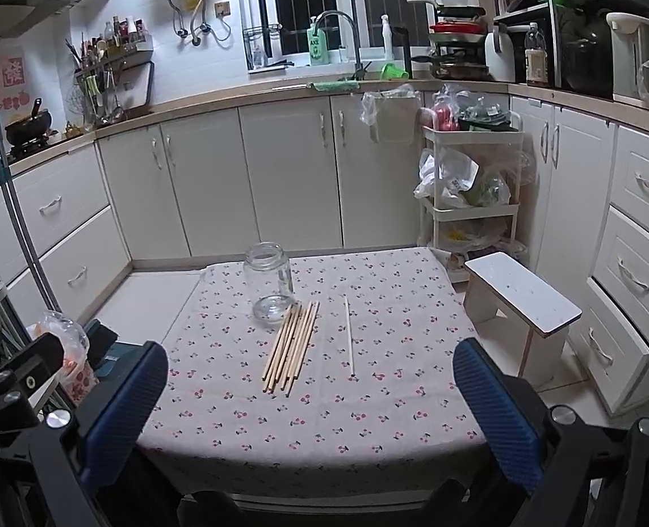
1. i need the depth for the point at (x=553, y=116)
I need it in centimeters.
I'd say 88.4 cm.
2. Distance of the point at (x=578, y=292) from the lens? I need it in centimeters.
Around 87.1 cm.
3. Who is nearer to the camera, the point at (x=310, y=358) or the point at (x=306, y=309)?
The point at (x=310, y=358) is nearer.
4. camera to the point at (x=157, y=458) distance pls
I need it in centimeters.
38.1 cm.
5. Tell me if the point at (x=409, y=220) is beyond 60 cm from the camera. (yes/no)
yes
